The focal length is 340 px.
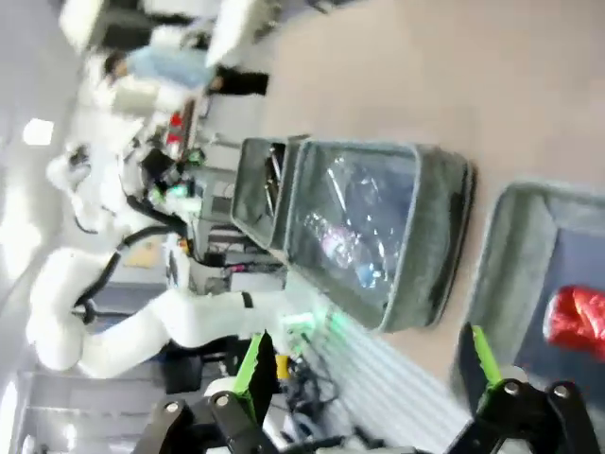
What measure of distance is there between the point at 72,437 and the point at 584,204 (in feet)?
12.84

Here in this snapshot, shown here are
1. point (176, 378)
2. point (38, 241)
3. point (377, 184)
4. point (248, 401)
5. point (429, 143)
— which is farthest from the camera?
point (38, 241)

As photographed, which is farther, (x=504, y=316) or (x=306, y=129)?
(x=306, y=129)

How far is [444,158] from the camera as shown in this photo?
346 mm

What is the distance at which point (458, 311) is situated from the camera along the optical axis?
37.2 cm

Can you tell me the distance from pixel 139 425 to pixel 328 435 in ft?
10.18

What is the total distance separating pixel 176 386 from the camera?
2.86 m

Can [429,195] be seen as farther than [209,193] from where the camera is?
No

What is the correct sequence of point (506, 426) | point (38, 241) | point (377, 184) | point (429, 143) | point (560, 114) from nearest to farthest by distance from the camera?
point (506, 426) < point (560, 114) < point (429, 143) < point (377, 184) < point (38, 241)

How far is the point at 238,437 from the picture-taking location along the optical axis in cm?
7.6

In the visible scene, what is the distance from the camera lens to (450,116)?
38.6cm

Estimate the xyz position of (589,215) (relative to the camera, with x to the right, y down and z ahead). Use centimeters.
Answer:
(26.0, -2.0, 22.8)

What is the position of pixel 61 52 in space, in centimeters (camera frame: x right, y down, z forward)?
(-318.2, -249.7, 339.1)

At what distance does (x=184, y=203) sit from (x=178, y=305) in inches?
60.59

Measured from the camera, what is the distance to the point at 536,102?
279mm

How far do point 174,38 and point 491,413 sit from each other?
4.58 meters

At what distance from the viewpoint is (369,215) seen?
50.6 centimetres

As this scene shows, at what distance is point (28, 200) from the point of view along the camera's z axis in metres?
3.31

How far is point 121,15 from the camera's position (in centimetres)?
420.7

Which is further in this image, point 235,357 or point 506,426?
point 235,357

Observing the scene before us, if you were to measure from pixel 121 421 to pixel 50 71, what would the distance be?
4.25 meters

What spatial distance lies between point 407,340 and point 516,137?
29.3cm

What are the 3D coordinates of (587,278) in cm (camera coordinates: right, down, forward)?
(26.0, 3.7, 23.0)
